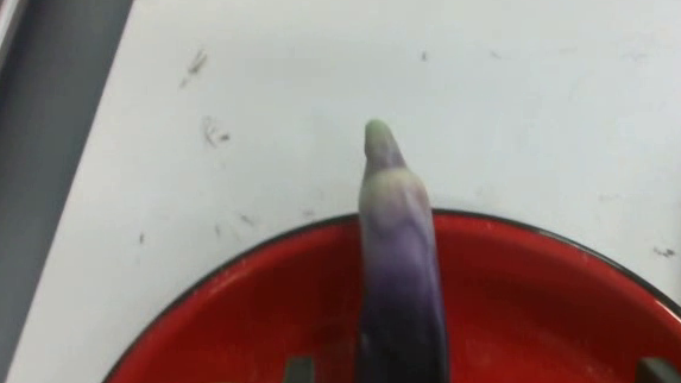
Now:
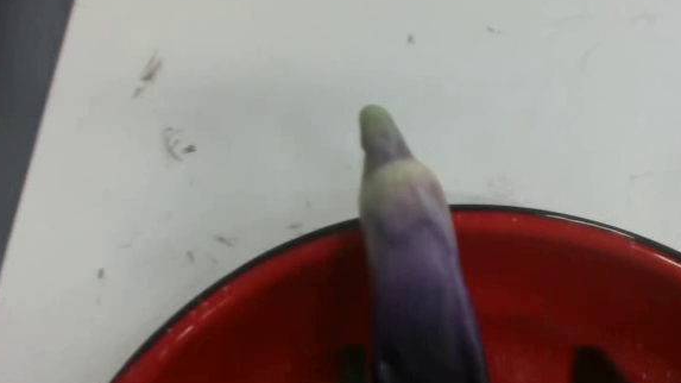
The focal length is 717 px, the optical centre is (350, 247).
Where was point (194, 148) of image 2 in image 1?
[228, 136]
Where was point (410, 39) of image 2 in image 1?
[422, 57]
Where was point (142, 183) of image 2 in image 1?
[181, 164]
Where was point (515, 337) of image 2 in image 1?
[483, 324]
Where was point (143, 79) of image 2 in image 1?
[189, 71]
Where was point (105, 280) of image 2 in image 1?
[144, 245]
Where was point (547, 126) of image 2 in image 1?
[535, 145]
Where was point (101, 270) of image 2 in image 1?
[142, 236]
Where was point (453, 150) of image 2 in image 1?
[451, 159]
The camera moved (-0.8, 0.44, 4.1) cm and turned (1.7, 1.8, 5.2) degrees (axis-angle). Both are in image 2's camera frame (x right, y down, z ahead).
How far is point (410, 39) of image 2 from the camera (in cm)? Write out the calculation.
Same point in image 1: (422, 57)
Lens distortion: small
Corrected for the turn = (422, 57) rotated by (-1.7, -1.8, -5.2) degrees = (383, 75)
Parallax in y = 75 - 39 = 36 px
Pixels from centre = 75 - 247 = -172 px
Depth = (focal length · move down - pixels from centre · move ahead) / parallax = (717 · 0.44 - (-172) · 4.1) / 36 = (315.48 - (-705.2)) / 36 = 1020.68 / 36 = 28.4 cm
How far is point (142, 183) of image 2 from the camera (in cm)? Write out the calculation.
Same point in image 1: (181, 164)
Lens distortion: small
Corrected for the turn = (181, 164) rotated by (-1.7, -1.8, -5.2) degrees = (152, 202)
Parallax in y = 202 - 183 = 19 px
Pixels from centre = 202 - 247 = -45 px
Depth = (focal length · move down - pixels from centre · move ahead) / parallax = (717 · 0.44 - (-45) · 4.1) / 19 = (315.48 - (-184.5)) / 19 = 499.98 / 19 = 26.3 cm
